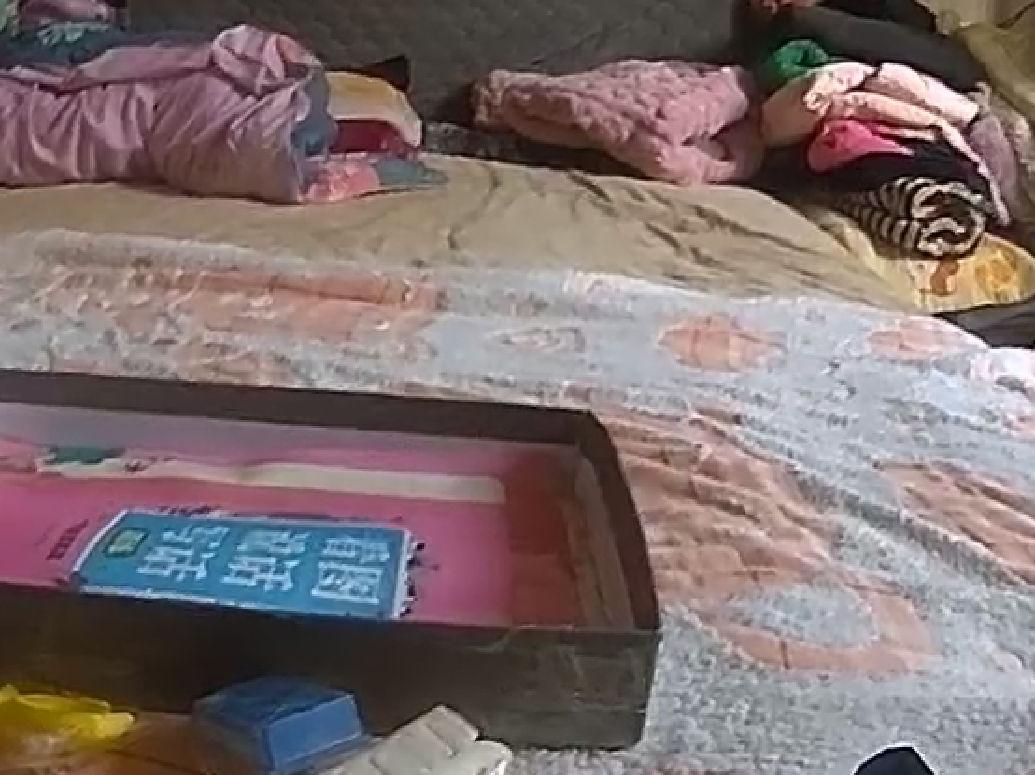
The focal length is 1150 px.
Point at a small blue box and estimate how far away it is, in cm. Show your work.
Location: (277, 727)
Edge pixels: (223, 751), (340, 693)
Apparent size = √((340 − 223)² + (751 − 693)²) = 131 px
Actual size ≈ 3.5 cm
Depth = focal length × actual size ÷ apparent size = 1150 × 3.5 ÷ 131 = 30.7 cm
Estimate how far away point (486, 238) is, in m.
1.216
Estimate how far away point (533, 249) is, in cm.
116.9
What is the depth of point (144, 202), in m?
1.390
